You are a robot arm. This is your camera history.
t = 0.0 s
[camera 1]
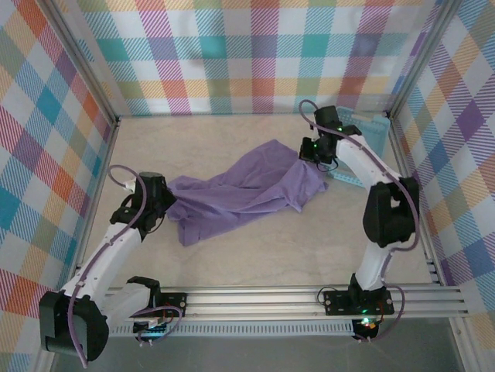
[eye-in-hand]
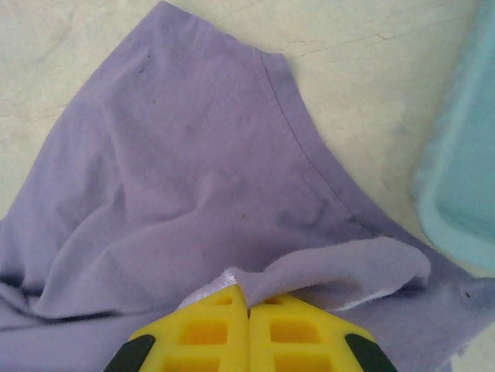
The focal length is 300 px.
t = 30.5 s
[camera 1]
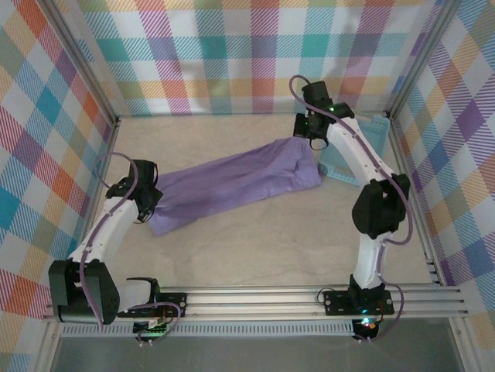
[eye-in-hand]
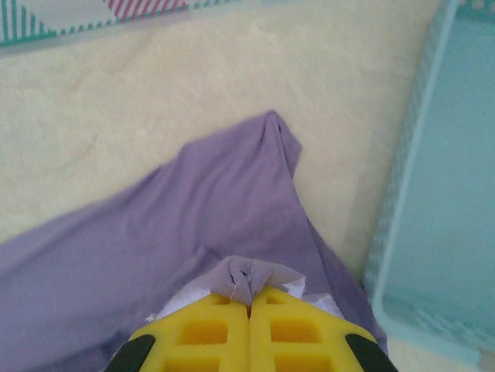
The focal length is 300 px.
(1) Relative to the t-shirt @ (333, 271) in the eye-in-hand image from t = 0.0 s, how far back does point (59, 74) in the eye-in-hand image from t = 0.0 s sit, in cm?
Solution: 18.9 cm.
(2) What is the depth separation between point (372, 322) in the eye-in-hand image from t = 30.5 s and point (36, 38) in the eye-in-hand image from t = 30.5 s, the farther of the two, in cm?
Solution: 12.1 cm.
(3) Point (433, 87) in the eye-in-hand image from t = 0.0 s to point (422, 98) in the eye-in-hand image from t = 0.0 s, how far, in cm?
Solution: 0.9 cm.
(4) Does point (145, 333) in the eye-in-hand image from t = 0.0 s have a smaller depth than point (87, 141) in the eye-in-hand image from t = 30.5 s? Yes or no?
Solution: Yes.
